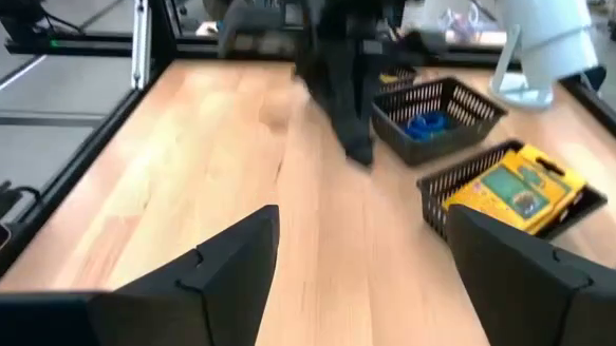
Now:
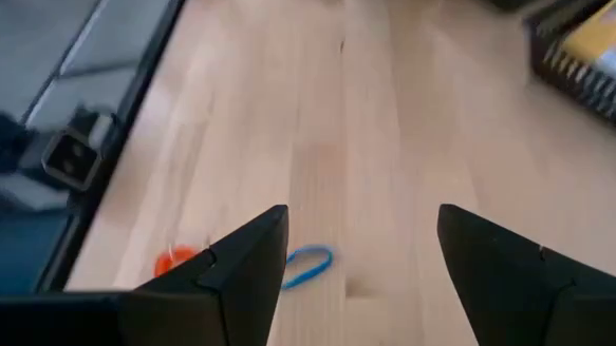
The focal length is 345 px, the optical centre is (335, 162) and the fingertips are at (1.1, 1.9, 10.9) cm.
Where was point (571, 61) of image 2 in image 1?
[449, 217]
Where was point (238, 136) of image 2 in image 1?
[168, 233]
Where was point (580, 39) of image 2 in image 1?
[458, 200]
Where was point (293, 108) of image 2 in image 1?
[225, 216]
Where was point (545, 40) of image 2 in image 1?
[433, 197]
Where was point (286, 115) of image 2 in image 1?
[218, 222]
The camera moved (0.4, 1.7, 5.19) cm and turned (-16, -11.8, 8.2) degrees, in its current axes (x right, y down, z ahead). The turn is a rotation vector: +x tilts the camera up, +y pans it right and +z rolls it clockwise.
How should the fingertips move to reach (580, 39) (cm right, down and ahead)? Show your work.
In image 1: (458, 200)
Lens distortion: small
Corrected for the turn = (458, 200) rotated by (16, 11.8, -8.2) degrees = (546, 76)
Disparity in y = 76 - 39 = 37 px
Pixels from centre = 76 - 162 = -86 px
Depth = (focal length · move down - pixels from centre · move ahead) / disparity = (345 · 1.7 - (-86) · 5.19) / 37 = (586.5 - (-446.34)) / 37 = 1032.84 / 37 = 27.9 cm
Right of the camera ≈ 20.1 cm
Down from the camera ≈ -10.0 cm
Offset = (right, down, depth) - fingertips = (20.1, -10.0, 27.9) - (1.1, 1.9, 10.9) = (19.0, -11.9, 17.0) cm
Is that point where the fingertips would close? no
